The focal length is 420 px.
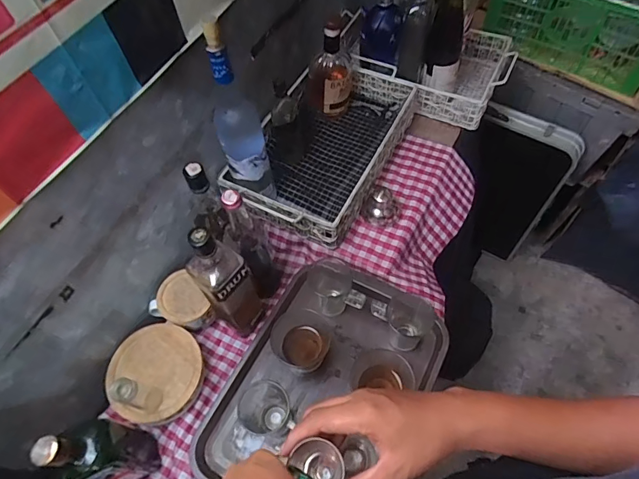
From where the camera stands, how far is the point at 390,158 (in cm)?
89.4

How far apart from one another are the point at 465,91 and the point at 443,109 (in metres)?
0.125

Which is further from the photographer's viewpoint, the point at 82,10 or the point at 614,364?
the point at 614,364

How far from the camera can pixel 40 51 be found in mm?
424

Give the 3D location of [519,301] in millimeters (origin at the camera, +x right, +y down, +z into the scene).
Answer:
(715, 221, 1492)

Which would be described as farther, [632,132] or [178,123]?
[632,132]

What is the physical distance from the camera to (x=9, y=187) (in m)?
0.449

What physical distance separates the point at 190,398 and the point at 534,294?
1.282m

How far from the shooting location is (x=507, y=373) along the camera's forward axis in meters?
1.380

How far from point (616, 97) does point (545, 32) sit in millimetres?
238

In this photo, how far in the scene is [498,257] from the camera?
5.072 ft

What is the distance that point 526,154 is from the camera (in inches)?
45.48

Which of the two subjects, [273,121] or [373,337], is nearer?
[373,337]

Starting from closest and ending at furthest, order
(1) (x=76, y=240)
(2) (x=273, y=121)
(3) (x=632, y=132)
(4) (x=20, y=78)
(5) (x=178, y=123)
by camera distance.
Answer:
1. (4) (x=20, y=78)
2. (1) (x=76, y=240)
3. (5) (x=178, y=123)
4. (2) (x=273, y=121)
5. (3) (x=632, y=132)

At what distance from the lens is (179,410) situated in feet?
2.244

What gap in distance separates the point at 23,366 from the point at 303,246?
1.548 ft

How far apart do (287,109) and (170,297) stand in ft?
1.341

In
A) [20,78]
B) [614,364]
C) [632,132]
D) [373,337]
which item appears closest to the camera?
[20,78]

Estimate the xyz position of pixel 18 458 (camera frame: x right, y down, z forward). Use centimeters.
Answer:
(-42.6, 31.0, 59.1)

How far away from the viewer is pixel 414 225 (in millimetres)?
809

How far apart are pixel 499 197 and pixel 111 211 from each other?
114.7 centimetres

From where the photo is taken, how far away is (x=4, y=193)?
445 millimetres

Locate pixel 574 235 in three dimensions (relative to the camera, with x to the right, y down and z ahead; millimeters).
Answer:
(857, -12, 1404)
